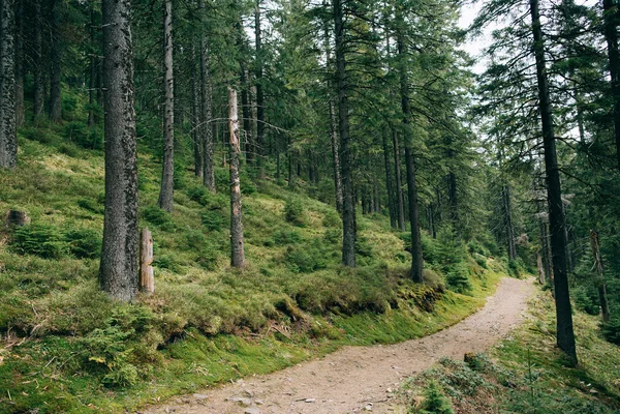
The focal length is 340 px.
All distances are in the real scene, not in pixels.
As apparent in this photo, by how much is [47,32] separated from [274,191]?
53.3 ft

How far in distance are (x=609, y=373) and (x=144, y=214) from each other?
1690cm

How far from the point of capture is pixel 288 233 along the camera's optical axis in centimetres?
1565

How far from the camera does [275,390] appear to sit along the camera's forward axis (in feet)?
20.8

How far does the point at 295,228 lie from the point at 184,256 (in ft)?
26.1

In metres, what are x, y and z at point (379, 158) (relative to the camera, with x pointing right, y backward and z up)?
(7.37, -35.81, 5.08)

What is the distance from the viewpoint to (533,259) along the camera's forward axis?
167 feet

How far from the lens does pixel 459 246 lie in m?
25.1

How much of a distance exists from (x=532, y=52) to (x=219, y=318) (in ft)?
41.3

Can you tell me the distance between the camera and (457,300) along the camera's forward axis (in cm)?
1739

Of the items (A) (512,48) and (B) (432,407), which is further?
(A) (512,48)

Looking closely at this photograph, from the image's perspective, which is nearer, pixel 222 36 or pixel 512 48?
pixel 512 48

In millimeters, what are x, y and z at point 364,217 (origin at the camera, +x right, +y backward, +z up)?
(4727, -29516, -945)

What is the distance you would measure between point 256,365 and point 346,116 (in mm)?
10053

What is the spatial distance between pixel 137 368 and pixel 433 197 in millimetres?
22193

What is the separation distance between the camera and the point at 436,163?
17422 millimetres

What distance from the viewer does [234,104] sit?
10.9 metres

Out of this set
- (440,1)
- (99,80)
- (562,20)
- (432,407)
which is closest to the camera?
(432,407)

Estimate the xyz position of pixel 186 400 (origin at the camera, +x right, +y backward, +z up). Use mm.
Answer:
(-1940, -5320, -3027)

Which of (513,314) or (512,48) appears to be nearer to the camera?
(512,48)

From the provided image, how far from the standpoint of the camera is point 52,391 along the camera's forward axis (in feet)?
14.4

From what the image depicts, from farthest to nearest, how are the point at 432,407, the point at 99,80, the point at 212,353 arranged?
1. the point at 99,80
2. the point at 212,353
3. the point at 432,407

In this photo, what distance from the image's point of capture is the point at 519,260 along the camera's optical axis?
45.0m
